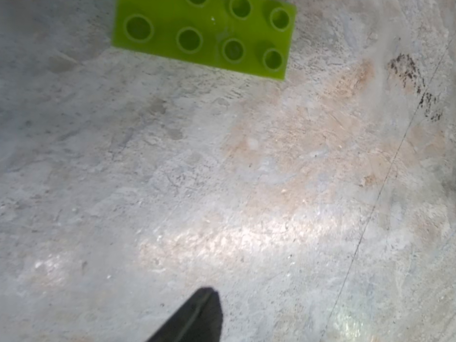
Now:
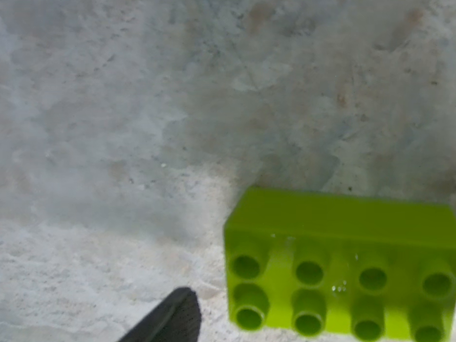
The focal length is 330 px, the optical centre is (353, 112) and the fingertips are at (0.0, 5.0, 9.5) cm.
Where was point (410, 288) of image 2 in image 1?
[264, 21]
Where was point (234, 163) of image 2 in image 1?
out of view
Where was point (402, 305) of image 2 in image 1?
[256, 44]
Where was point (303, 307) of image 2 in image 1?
[187, 24]
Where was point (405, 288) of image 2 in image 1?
[261, 21]
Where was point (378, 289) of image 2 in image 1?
[243, 16]
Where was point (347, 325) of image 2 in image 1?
[218, 50]
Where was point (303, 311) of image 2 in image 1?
[187, 27]
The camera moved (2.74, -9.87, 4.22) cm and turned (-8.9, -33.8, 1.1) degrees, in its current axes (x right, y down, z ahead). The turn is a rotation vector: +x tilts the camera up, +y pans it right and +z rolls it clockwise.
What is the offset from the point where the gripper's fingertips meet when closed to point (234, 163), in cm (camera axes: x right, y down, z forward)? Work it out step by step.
In image 1: out of view, so can't triangulate
Depth by eye ≈ 10.2 cm
Right of the camera = (x − centre x) × depth ÷ focal length = (234 − 353) × 10.2 ÷ 330 = -3.7 cm
Down from the camera = (y − centre y) × depth ÷ focal length = (163 − 112) × 10.2 ÷ 330 = 1.6 cm
Offset = (right, down, depth) − fingertips = (-3.7, 1.6, 10.2) − (0.0, 5.0, 9.5) = (-3.7, -3.4, 0.7) cm
Between the fingers? no
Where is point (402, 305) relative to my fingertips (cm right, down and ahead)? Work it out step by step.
In image 1: (256, 44)
Lens distortion: small
Without the rotation = (256, 44) rotated by (8.9, 33.8, -1.1) degrees = (455, -13)
Disparity in y = -13 − 305 = -318 px
Pixels from centre = -13 − 112 = -125 px
Depth = (focal length × move down − pixels from centre × move ahead) ÷ disparity = (330 × (-9.87) − (-125) × 4.22) ÷ (-318) = (-3257.1 − (-527.5)) ÷ (-318) = -2729.6 ÷ (-318) = 8.6 cm
Right of the camera ≈ 1.3 cm
Down from the camera ≈ 4.7 cm
Offset = (right, down, depth) − fingertips = (1.3, 4.7, 8.6) − (0.0, 5.0, 9.5) = (1.3, -0.3, -0.9) cm
Between the fingers? yes
